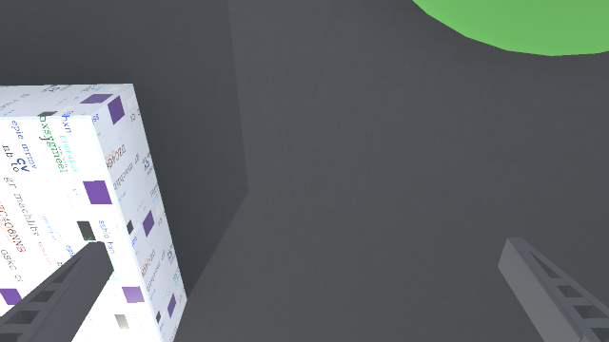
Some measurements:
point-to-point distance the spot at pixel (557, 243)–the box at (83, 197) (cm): 21.2
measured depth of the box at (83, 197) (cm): 12.9
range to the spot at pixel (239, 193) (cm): 17.0
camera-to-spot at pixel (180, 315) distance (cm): 19.3
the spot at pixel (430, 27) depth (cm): 13.5
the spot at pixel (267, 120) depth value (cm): 15.2
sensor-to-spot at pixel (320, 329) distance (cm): 21.8
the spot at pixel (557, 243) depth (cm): 18.6
